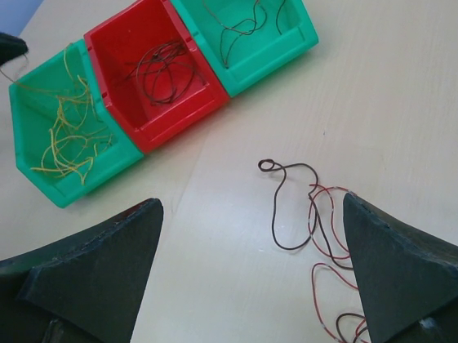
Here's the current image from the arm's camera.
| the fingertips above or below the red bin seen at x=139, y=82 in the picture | below |
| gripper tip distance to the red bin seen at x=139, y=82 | 37 cm |
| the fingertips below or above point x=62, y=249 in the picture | above |
